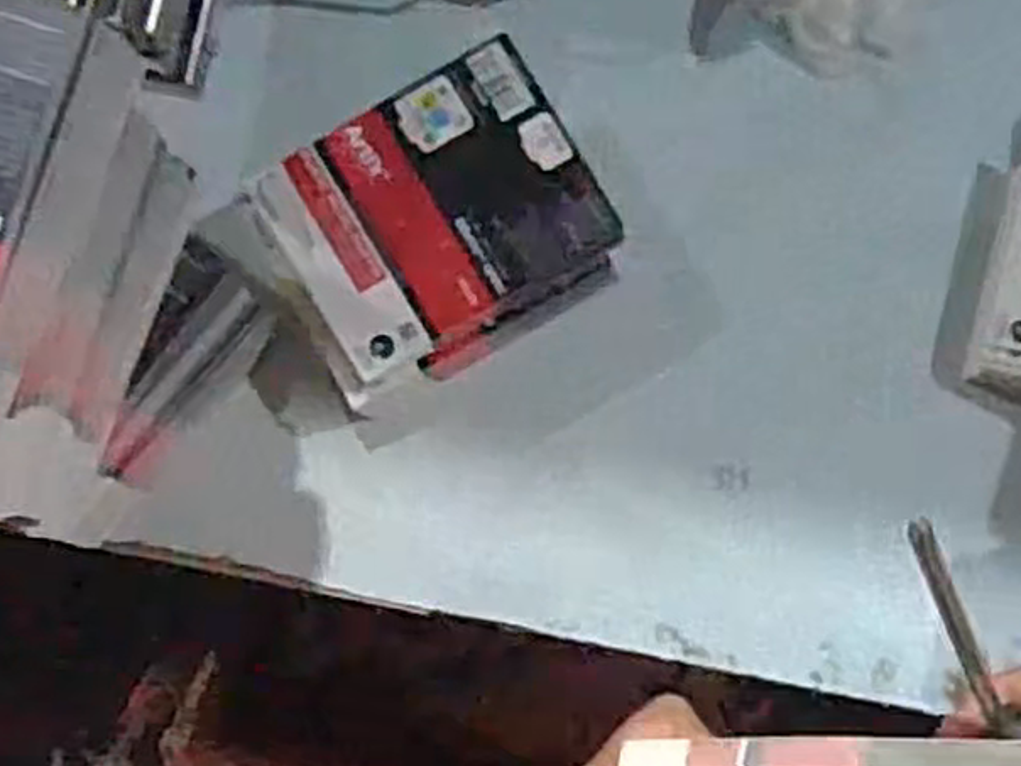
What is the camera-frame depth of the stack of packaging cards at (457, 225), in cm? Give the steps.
Edges: (285, 297), (571, 133)
Physical size across the view ≈ 14.6 cm
Apparent size = sqrt((571 - 285)^2 + (297 - 133)^2) = 330 px
Focal length ≈ 1210 px
Distance from the camera = focal length * physical size / apparent size = 1210 * 14.6 / 330 = 53.5 cm
